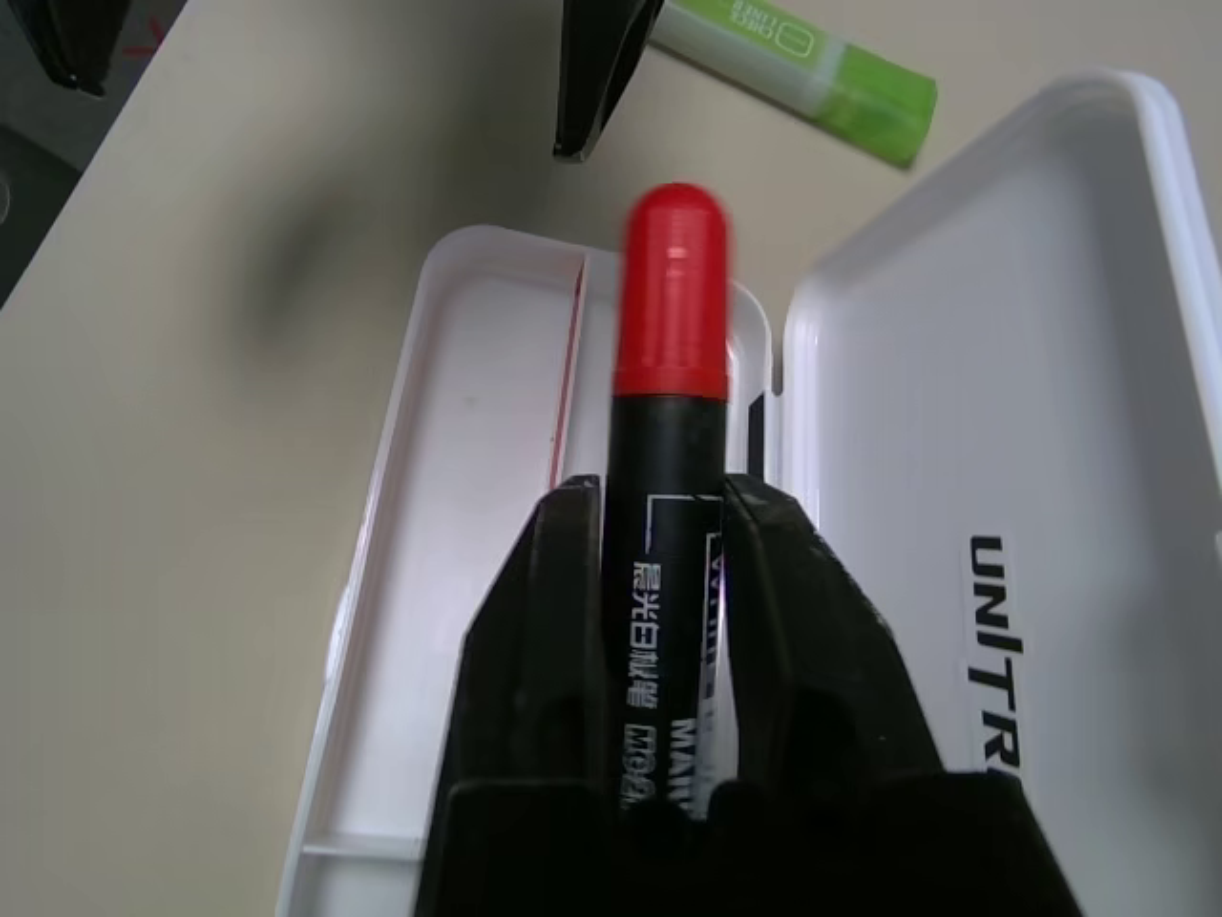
Judging by the image, how wide do you think the red marker is, in millimetres? Reply in plain English. -> Around 17 millimetres, I'd say.
Say the depth of the lime-green highlighter. (in millimetres) Reply in plain English. -> I'd estimate 225 millimetres.
What's the 3D distance the lime-green highlighter to the red marker, in millimetres? Reply in plain English. -> roughly 149 millimetres
I'd like the distance from the camera to the red marker. (in millimetres) Reply in plain English. -> Maybe 116 millimetres.
how big is the red marker lengthwise
(in millimetres) Reply in plain English. -> I'd put the red marker at 91 millimetres.
